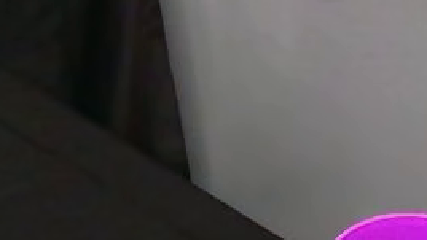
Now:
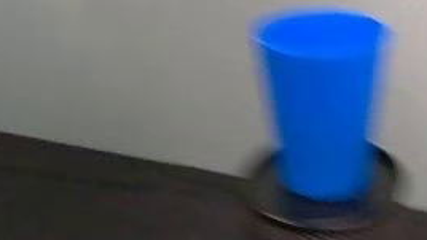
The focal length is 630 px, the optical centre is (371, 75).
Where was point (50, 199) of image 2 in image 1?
out of view
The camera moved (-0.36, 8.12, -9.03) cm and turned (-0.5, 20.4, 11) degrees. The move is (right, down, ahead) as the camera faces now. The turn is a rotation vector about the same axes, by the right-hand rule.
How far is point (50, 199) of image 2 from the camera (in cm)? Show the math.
Match in image 1: out of view, so can't triangulate
Depth ~ 46.6 cm
